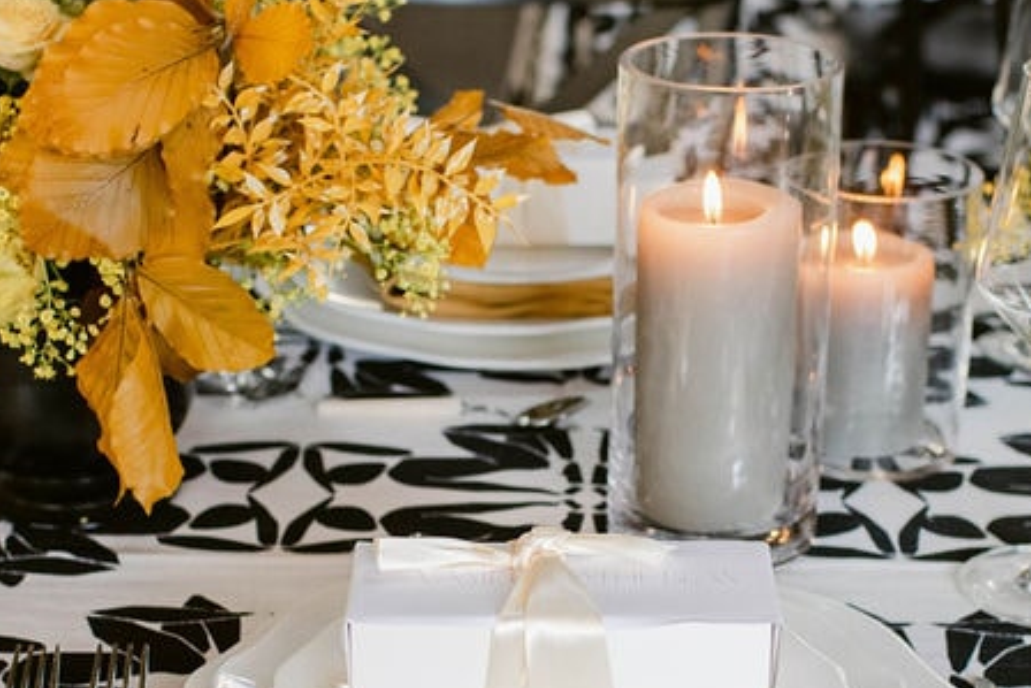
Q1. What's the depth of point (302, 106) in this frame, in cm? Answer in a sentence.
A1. Point (302, 106) lies at roughly 110.7cm from the camera.

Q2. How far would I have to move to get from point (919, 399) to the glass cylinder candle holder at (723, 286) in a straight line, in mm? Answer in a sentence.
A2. The straight-line distance between point (919, 399) and the glass cylinder candle holder at (723, 286) is 179mm.

